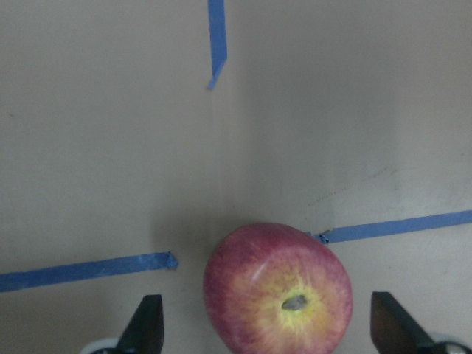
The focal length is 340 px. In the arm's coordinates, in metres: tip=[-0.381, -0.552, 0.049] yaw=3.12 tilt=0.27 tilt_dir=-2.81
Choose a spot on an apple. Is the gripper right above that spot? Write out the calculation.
Apple: pixel (277, 293)
Where the gripper would land: (264, 300)
Offset right in the picture ≈ 0.004 m
Offset up in the picture ≈ 0.006 m
Picture right, in the arm's axes = (cos(yaw), sin(yaw)) = (cos(3.12), sin(3.12)) = (-1.000, 0.022)
Picture up, in the arm's axes = (-sin(yaw), cos(yaw)) = (-0.022, -1.000)
Move = offset right · picture right + offset up · picture up = 0.004 · (-1.000, 0.022) + 0.006 · (-0.022, -1.000) = (-0.004, -0.006) m
Goal = tip + move = (-0.381, -0.552) + (-0.004, -0.006) = (-0.385, -0.558) m
Distance to move = √((-0.004)² + (-0.006)²) = 0.007 m
Lined up (within 0.02 m)? 0.007 < 0.02, so yes
